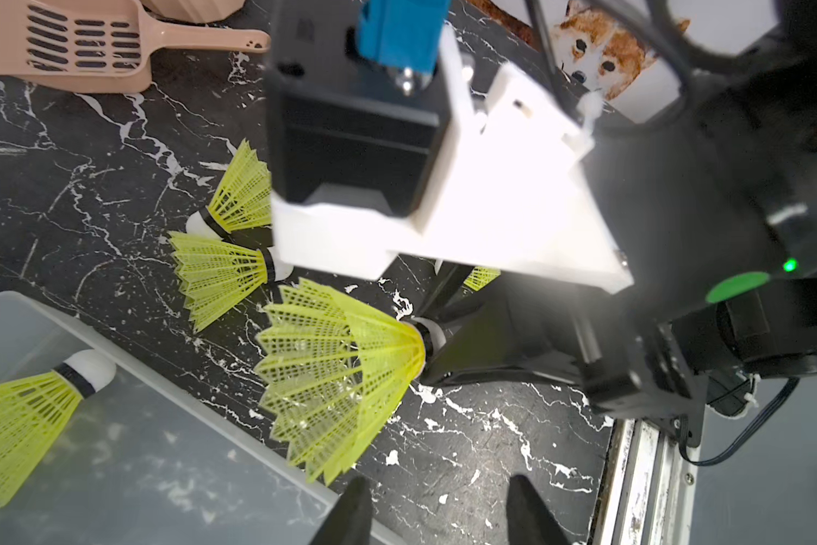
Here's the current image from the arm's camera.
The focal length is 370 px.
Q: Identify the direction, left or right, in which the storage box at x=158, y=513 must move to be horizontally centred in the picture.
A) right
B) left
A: A)
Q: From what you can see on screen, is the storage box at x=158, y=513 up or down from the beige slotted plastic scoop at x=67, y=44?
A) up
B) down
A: B)
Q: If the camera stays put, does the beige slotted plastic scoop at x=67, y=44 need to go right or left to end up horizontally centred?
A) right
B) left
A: A)
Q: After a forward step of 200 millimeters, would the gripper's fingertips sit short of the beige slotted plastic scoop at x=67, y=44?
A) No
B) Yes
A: B)
